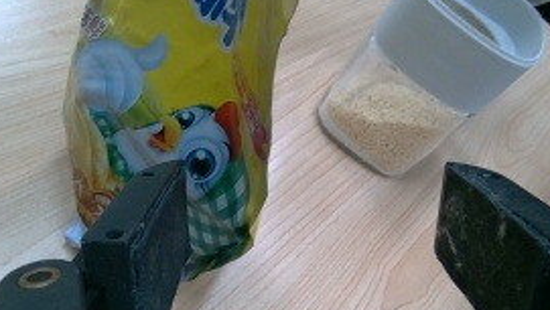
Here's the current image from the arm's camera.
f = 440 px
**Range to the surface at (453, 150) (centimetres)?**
About 32 cm.

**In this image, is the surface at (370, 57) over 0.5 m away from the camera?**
No.

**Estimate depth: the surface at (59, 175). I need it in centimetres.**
About 20 cm.

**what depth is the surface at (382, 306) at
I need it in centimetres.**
About 22 cm.

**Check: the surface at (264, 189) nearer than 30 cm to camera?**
Yes.

